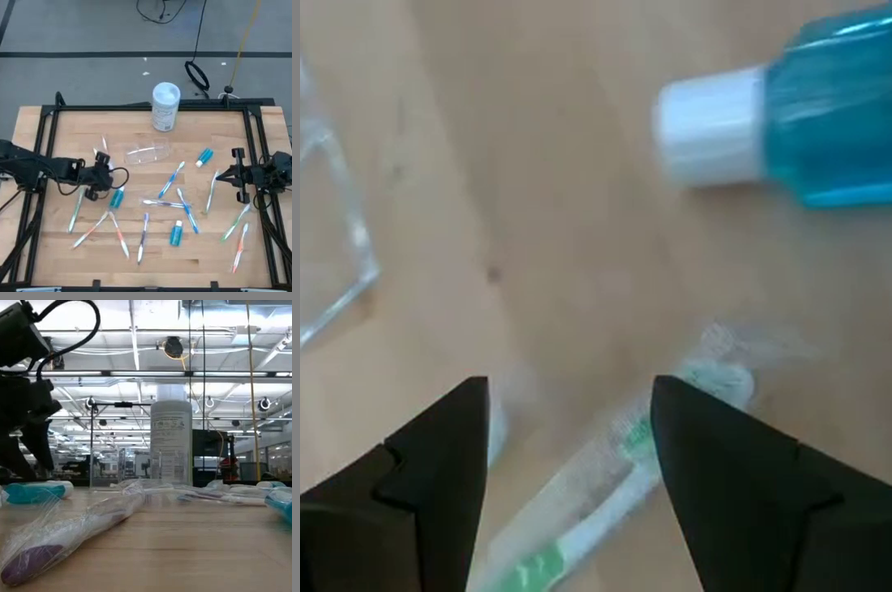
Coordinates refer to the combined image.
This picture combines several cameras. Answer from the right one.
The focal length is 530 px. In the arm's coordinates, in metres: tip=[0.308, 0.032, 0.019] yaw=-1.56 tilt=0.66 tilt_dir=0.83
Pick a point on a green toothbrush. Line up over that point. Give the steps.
Green toothbrush: at (602, 514)
Where the gripper would land: (617, 384)
Gap right in the image ≈ -0.005 m
Gap up in the image ≈ -0.034 m
Image right, in the arm's axes = (cos(yaw), sin(yaw)) = (cos(-1.56), sin(-1.56)) = (0.011, -1.000)
Image up, in the arm's axes = (-sin(yaw), cos(yaw)) = (1.000, 0.011)
Move = gap right × image right + gap up × image up = -0.005 × (0.011, -1.000) + (-0.034) × (1.000, 0.011) = (-0.034, 0.005) m
Goal = tip + move = (0.308, 0.032) + (-0.034, 0.005) = (0.274, 0.037) m
Length of the move = √((-0.034)² + 0.005²) = 0.034 m
Lined up already (within 0.02 m)? 0.034 ≥ 0.02, so no
